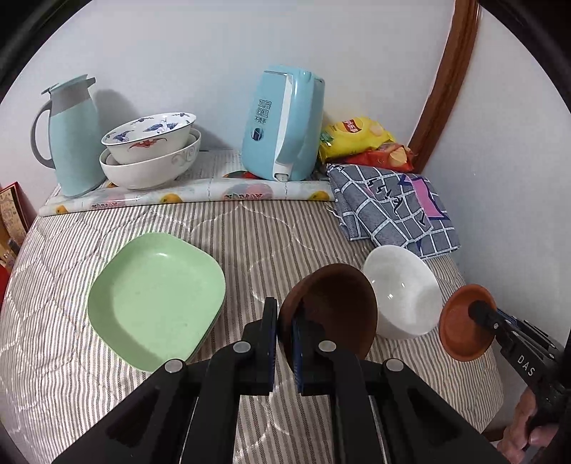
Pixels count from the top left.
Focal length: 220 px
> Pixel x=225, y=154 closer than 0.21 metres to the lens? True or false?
False.
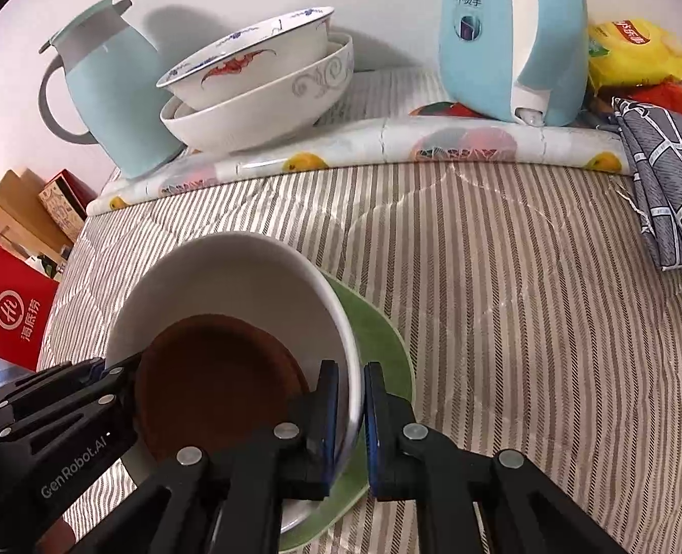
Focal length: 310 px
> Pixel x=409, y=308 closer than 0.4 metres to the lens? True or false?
True.
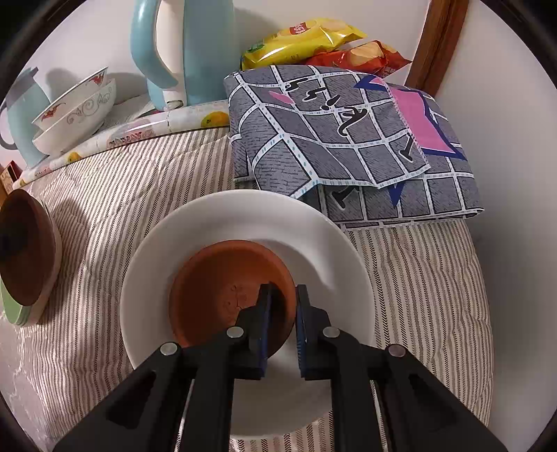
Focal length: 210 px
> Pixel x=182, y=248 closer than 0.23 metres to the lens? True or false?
True.
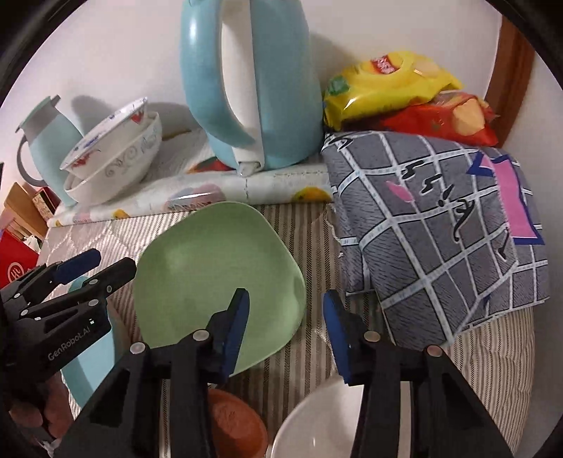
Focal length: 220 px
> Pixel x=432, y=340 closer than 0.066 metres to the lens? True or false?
False.
